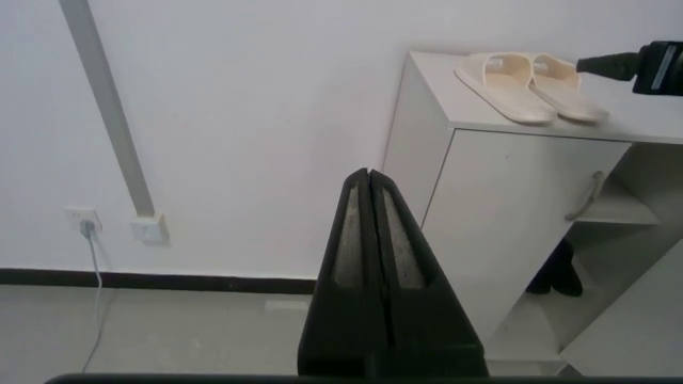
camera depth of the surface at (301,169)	75.6 cm
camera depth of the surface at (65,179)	76.0 cm
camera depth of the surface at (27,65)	60.7 cm
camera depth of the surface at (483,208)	47.6 cm
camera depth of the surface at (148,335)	90.9 cm
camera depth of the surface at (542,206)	48.4 cm
